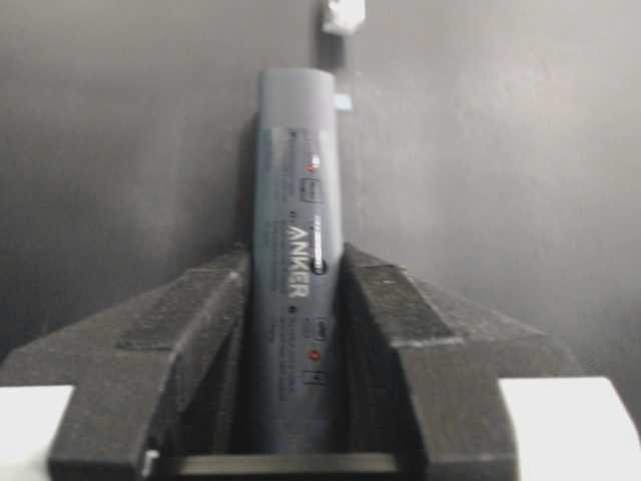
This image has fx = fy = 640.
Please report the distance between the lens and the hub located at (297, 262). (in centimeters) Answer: 14.9 cm
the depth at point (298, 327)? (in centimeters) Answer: 14.4 cm
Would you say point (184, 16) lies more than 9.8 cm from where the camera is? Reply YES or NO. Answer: YES
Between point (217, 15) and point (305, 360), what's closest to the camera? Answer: point (305, 360)
